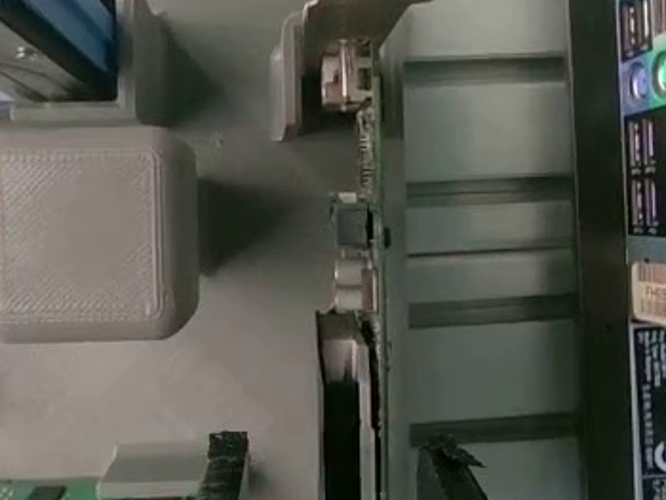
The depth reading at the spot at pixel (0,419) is 9.2 inches.
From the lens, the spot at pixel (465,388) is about 9.9 inches away.
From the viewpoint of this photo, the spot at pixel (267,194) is 9.4 inches away.
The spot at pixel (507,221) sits 9.8 inches from the camera.
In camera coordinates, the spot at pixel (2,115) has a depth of 8.6 inches.
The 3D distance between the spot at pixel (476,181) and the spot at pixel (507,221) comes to 0.7 inches.
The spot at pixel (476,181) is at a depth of 9.8 inches.
